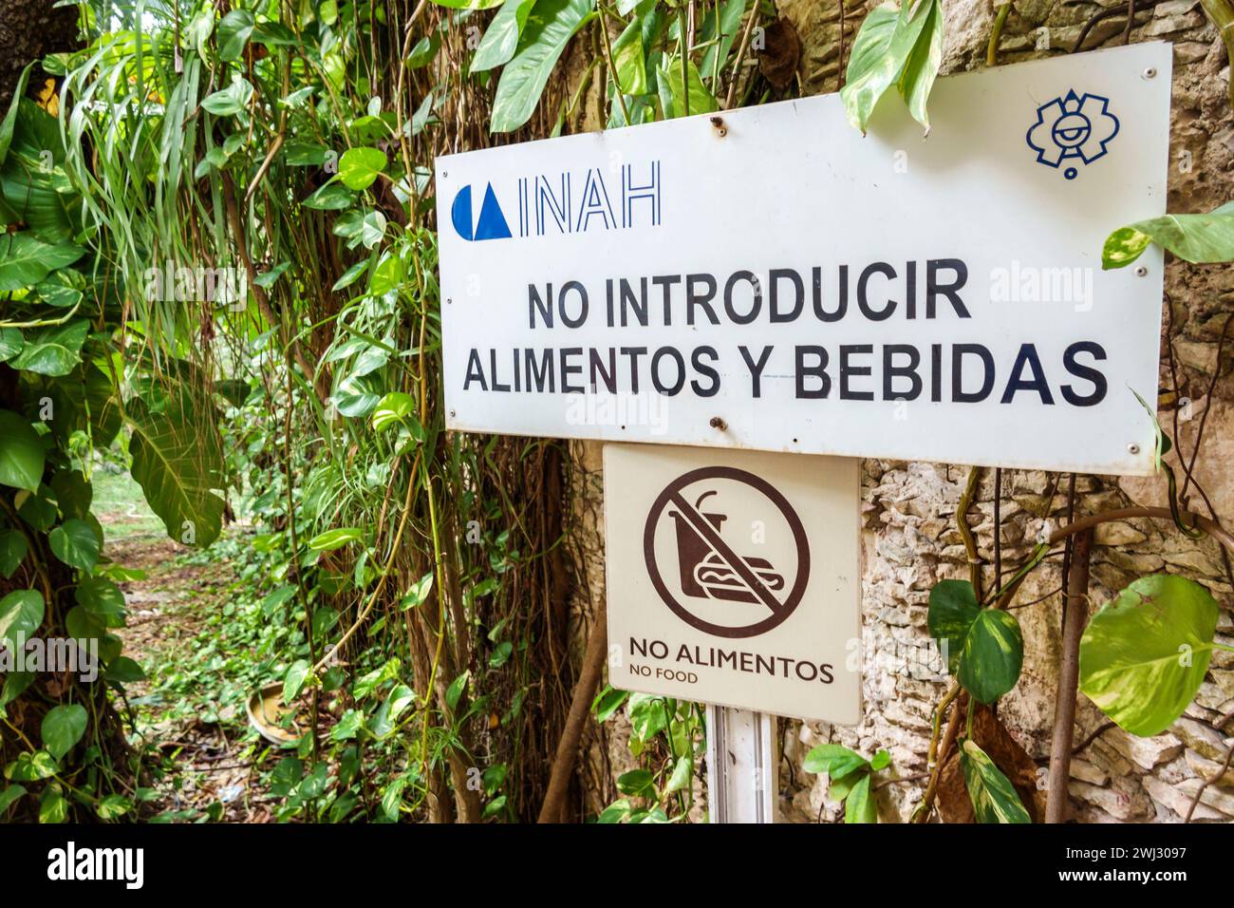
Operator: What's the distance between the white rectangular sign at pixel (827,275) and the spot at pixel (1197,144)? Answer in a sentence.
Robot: The distance is about 49.0 cm.
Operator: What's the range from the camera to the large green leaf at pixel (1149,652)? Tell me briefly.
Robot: Somewhere near 102.6 cm.
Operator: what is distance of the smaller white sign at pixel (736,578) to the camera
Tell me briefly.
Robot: Depth: 112.6 cm.
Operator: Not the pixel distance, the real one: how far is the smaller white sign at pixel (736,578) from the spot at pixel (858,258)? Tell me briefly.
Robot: roughly 36.4 cm
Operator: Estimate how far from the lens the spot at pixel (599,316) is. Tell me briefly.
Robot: Around 114.4 cm.
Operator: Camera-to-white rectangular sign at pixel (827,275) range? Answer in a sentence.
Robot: It's 102.2 cm away.
